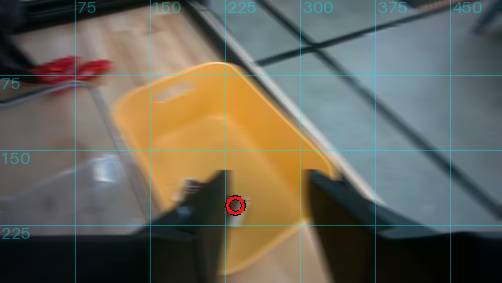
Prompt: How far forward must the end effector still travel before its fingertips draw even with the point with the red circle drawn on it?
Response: 127 mm

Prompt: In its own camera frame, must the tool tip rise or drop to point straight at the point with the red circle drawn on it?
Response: Down

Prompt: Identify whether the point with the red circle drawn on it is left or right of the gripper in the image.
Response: Left

